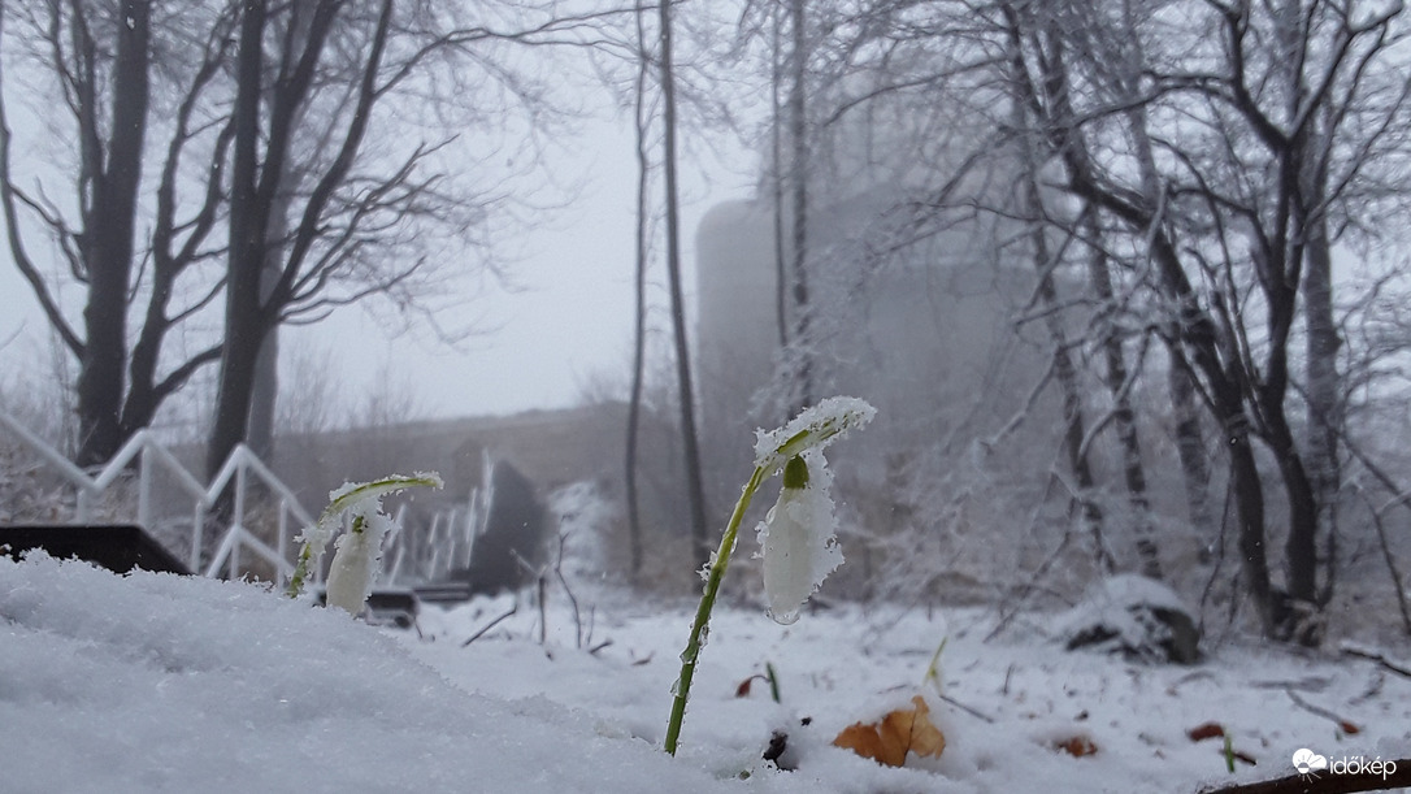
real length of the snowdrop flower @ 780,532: 57 millimetres.
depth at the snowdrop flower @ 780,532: 170 millimetres.
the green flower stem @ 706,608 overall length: 43 millimetres.
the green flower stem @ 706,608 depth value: 171 millimetres.
